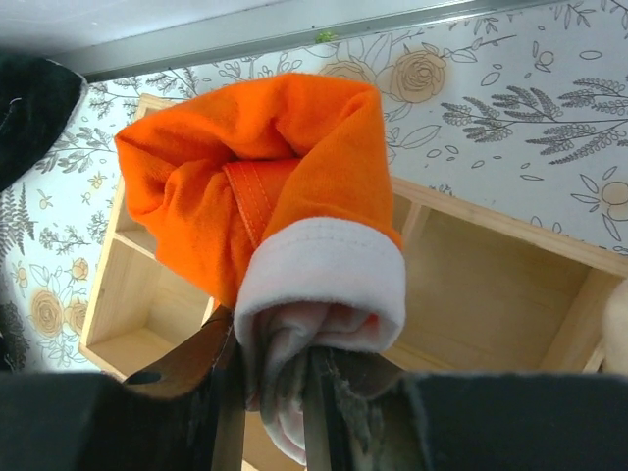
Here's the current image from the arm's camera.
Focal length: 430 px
Q1. Estimate depth: the surface at (614, 340).
A) 0.204 m
B) 0.293 m
C) 0.143 m
A1. C

Q2. What is the distance between the camera and the surface at (479, 152)?
A) 0.126 m
B) 0.610 m
C) 0.213 m
D) 0.361 m
A2. C

Q3. Compute the depth of the surface at (167, 20) in camera coordinates.
A) 0.532 m
B) 0.366 m
C) 0.252 m
D) 0.173 m
A3. C

Q4. Please report the distance between the lens and the surface at (375, 210).
A) 0.049 m
B) 0.170 m
C) 0.317 m
D) 0.091 m
A4. D

Q5. Does the surface at (257, 340) fall at a range of less than 0.21 m from the camera?
A) Yes
B) No
A5. A

Q6. Which one is deeper in the image, the surface at (211, 206) or the surface at (2, 70)?
A) the surface at (211, 206)
B) the surface at (2, 70)
A6. B

Q7. In the actual world, the surface at (479, 152) is how far from the surface at (257, 340)?
A) 0.296 m
B) 0.164 m
A7. B

Q8. Please give distance of the surface at (167, 20) from the surface at (2, 70).
A) 0.211 m
B) 0.331 m
C) 0.135 m
D) 0.518 m
A8. C

